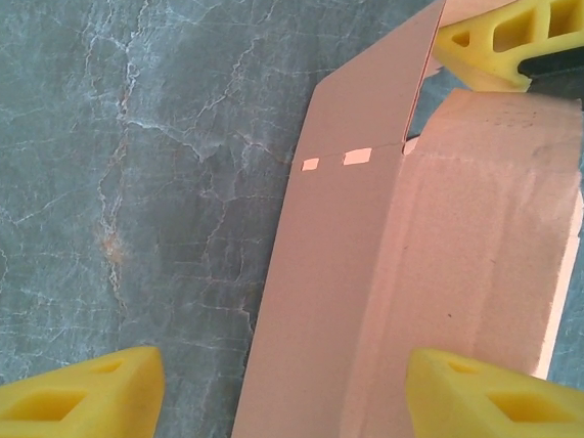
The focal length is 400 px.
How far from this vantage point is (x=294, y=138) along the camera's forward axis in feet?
0.675

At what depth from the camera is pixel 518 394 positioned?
0.072m

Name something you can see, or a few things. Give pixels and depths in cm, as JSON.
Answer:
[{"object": "paper box", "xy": [447, 247], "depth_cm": 10.1}]

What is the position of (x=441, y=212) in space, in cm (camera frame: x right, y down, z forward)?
(3.7, -0.2, 10.2)

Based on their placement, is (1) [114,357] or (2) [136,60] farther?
(2) [136,60]

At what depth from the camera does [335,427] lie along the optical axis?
11.0cm

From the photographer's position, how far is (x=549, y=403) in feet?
0.225

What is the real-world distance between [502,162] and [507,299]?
0.034 m

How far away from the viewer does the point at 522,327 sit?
94 mm

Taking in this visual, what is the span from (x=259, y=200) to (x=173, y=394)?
0.112m

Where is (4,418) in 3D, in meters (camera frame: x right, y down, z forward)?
(-0.045, 0.031, 0.061)

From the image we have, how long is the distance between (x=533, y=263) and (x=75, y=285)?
19.1 centimetres

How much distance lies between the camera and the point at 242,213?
20.5cm

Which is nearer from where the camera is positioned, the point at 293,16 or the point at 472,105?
the point at 472,105

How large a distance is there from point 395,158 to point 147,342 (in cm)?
15.9

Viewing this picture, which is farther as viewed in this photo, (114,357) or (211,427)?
(211,427)

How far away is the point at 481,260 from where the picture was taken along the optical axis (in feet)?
0.323

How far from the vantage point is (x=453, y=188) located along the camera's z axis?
10.3cm
